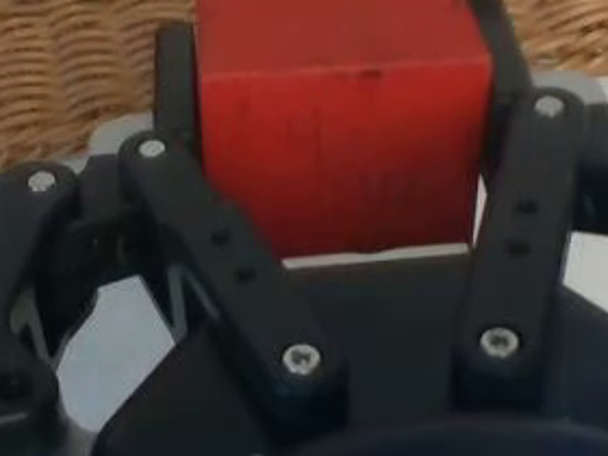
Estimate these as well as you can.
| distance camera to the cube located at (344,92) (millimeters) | 190 |
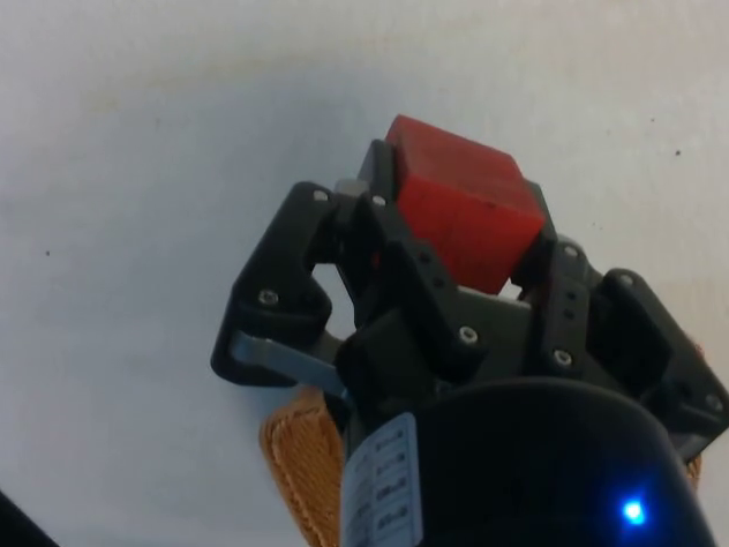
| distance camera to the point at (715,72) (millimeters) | 383 |
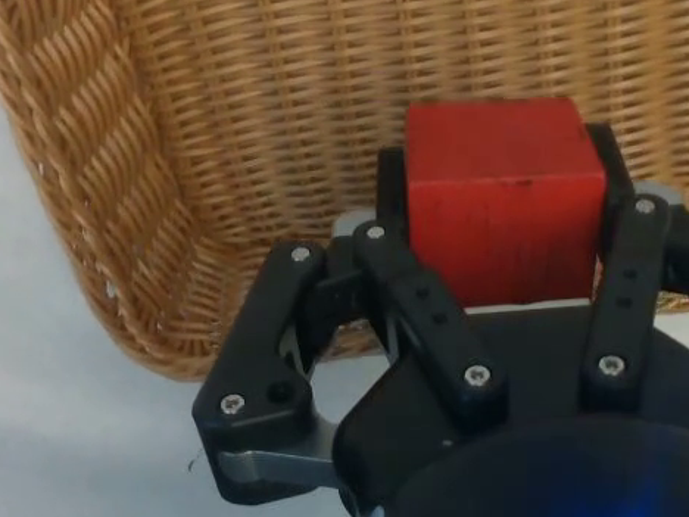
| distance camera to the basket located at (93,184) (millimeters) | 330 |
